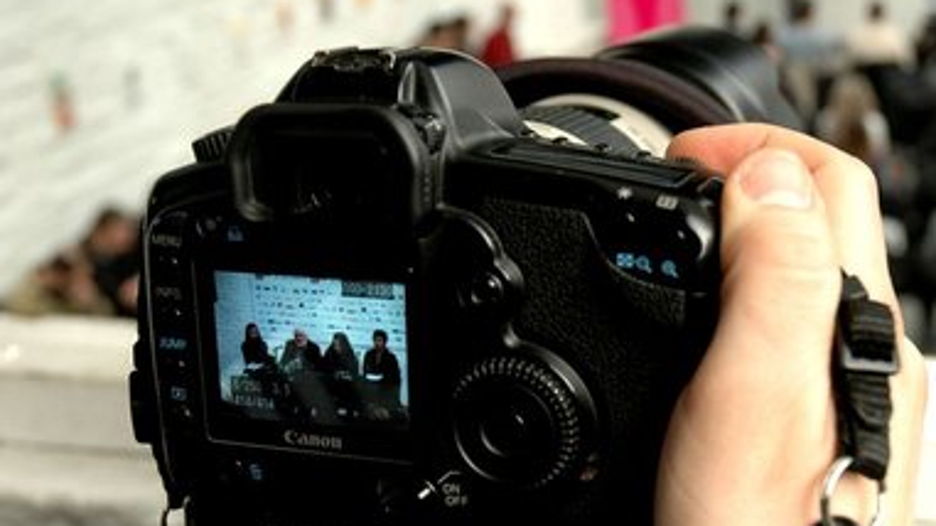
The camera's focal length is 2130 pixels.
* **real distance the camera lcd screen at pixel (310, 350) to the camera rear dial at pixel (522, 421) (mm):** 53
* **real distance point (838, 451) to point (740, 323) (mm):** 36
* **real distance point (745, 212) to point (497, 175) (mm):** 60
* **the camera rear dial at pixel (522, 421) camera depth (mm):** 488
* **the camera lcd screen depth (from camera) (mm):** 497
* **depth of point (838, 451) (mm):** 463
